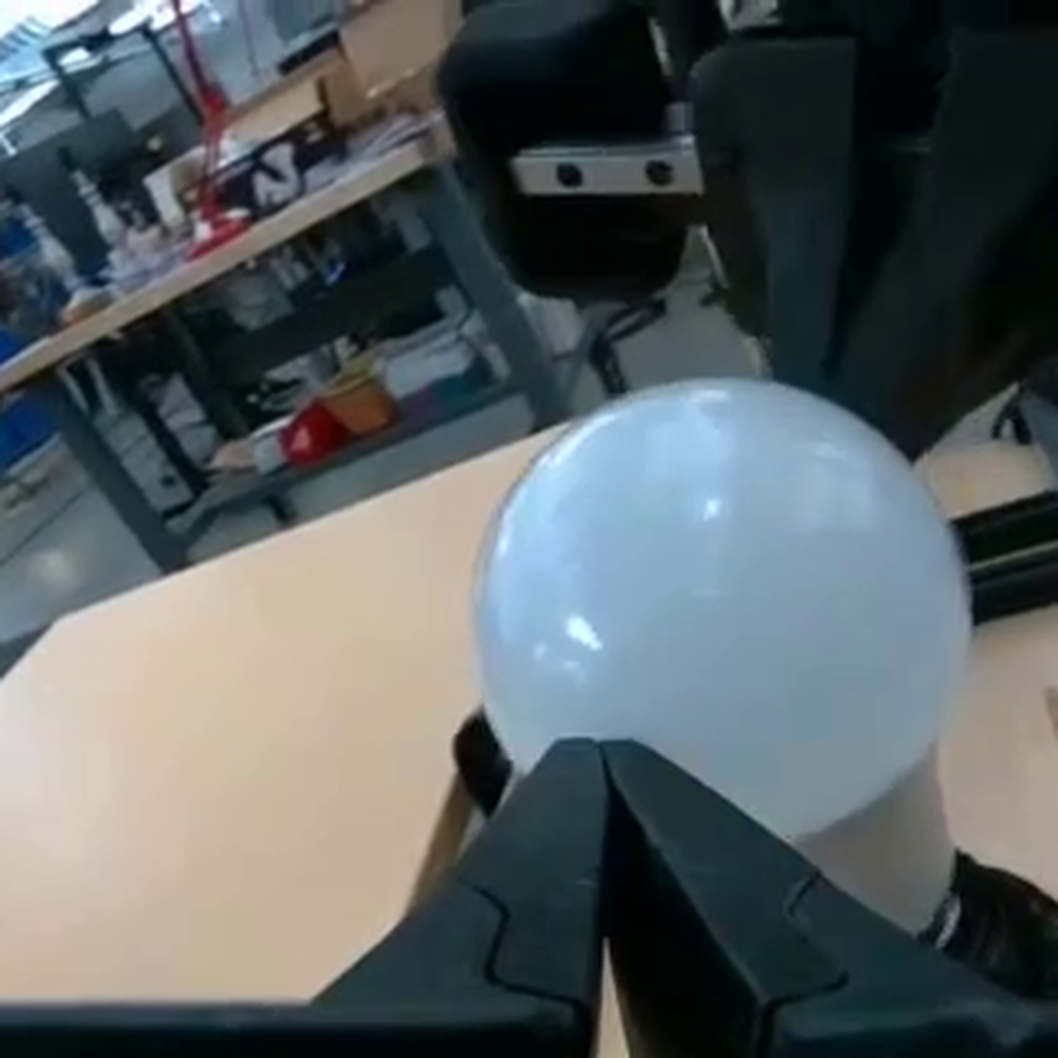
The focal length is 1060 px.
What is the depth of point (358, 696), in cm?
76.0
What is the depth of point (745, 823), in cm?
8.3
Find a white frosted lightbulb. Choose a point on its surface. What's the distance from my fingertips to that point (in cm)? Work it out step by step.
Where the fingertips would meet: at (605, 784), depth ≈ 11.0 cm
White frosted lightbulb: at (718, 578), depth ≈ 12.1 cm
Forward = object depth - fingertip depth = 12.1 - 11.0 = 1.1 cm
Right of the fingertips ≈ 1.4 cm
Down from the fingertips ≈ -2.1 cm
Distance = sqrt(forward^2 + right^2 + down^2) = sqrt(1.1^2 + 1.4^2 + (-2.1)^2) = 2.8 cm
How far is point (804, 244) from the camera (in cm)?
16.3
